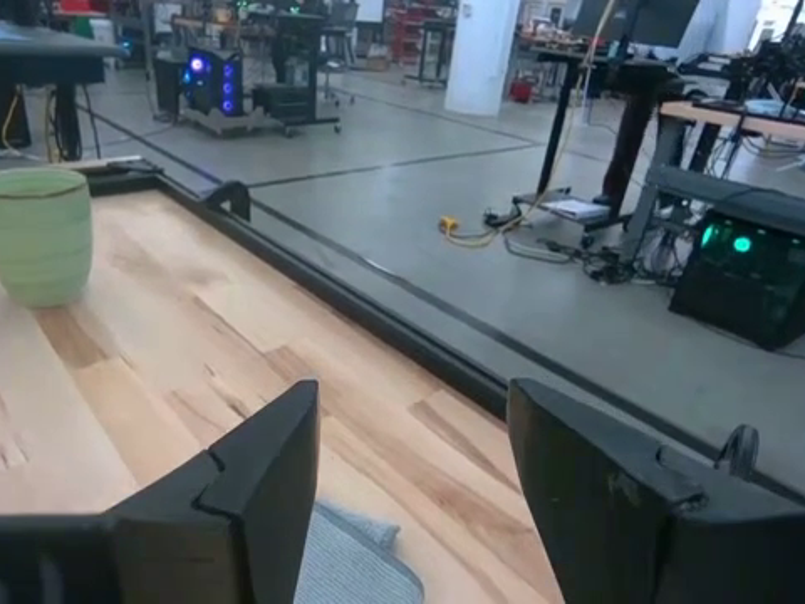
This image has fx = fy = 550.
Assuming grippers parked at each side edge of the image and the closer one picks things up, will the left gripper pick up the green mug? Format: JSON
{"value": "yes"}
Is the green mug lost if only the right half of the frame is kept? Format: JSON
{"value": "yes"}
